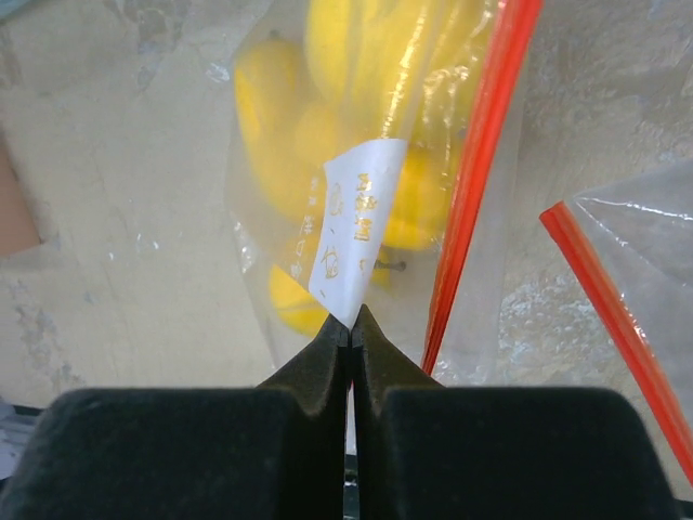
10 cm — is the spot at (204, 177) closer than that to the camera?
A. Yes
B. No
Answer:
B
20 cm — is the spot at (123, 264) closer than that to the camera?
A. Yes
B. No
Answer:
B
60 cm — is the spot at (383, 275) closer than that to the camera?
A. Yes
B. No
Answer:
A
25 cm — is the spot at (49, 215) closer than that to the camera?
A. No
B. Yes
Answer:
A
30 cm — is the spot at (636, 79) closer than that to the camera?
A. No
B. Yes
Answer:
B
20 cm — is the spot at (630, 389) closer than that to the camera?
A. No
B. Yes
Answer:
A
